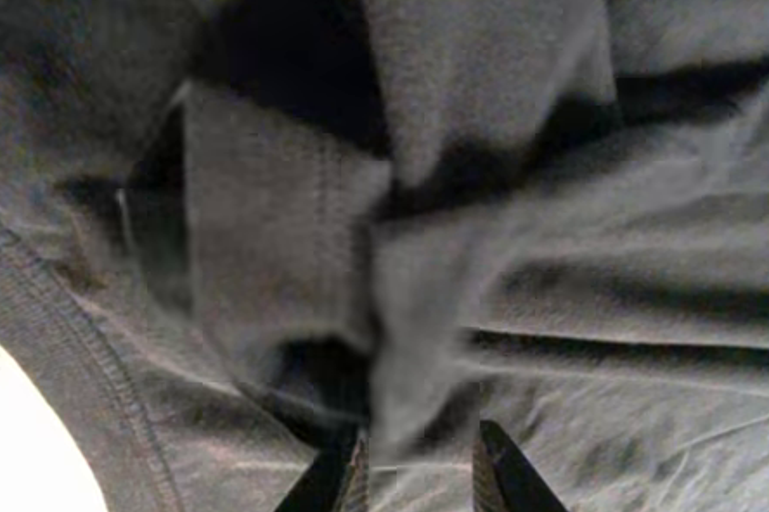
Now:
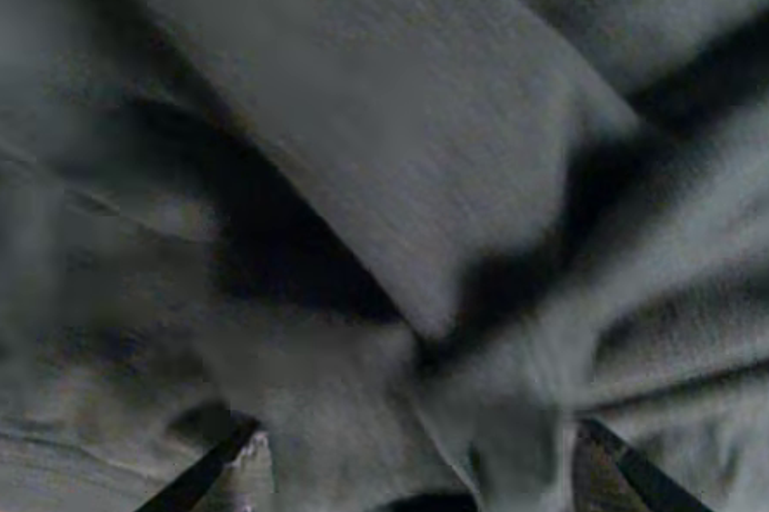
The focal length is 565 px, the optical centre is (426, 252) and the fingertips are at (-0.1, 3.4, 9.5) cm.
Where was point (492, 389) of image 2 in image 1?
[444, 253]
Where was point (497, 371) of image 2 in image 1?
[455, 239]
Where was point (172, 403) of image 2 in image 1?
[78, 159]
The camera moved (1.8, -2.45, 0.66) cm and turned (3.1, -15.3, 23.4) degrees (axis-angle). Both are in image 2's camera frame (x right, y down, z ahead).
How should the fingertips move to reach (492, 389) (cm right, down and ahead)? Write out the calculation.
In image 1: (444, 253)
Lens distortion: small
Without the rotation = (444, 253) rotated by (-3.1, 15.3, -23.4) degrees = (601, 245)
Disparity in y = 245 - 389 = -144 px
Pixels from centre = 245 - 252 = -7 px
Depth = (focal length * move down - pixels from centre * move ahead) / disparity = (565 * (-2.45) - (-7) * 0.66) / (-144) = (-1384.25 - (-4.62)) / (-144) = -1379.63 / (-144) = 9.6 cm
Right of the camera = (x - centre x) * depth / focal length = (492 - 426) * 9.6 / 565 = 1.1 cm
Down from the camera = (y - centre y) * depth / focal length = (389 - 252) * 9.6 / 565 = 2.3 cm
From the fingertips = (right, down, depth) - fingertips = (1.1, 2.3, 9.6) - (-0.1, 3.4, 9.5) = (1.2, -1.1, 0.1) cm
Between the fingers? maybe
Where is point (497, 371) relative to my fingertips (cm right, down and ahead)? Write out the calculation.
In image 1: (455, 239)
Lens distortion: small
Without the rotation = (455, 239) rotated by (-3.1, 15.3, -23.4) degrees = (606, 226)
Disparity in y = 226 - 371 = -145 px
Pixels from centre = 226 - 252 = -26 px
Depth = (focal length * move down - pixels from centre * move ahead) / disparity = (565 * (-2.45) - (-26) * 0.66) / (-145) = (-1384.25 - (-17.16)) / (-145) = -1367.09 / (-145) = 9.4 cm
Right of the camera = (x - centre x) * depth / focal length = (497 - 426) * 9.4 / 565 = 1.2 cm
Down from the camera = (y - centre y) * depth / focal length = (371 - 252) * 9.4 / 565 = 2.0 cm
From the fingertips = (right, down, depth) - fingertips = (1.2, 2.0, 9.4) - (-0.1, 3.4, 9.5) = (1.3, -1.4, -0.1) cm
Between the fingers? maybe
